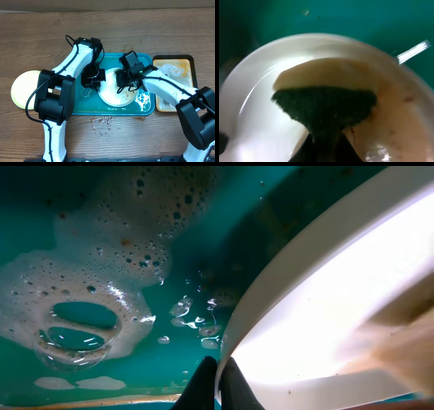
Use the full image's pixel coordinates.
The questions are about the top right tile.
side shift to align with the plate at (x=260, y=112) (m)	left 0.061
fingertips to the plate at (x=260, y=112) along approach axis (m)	0.038
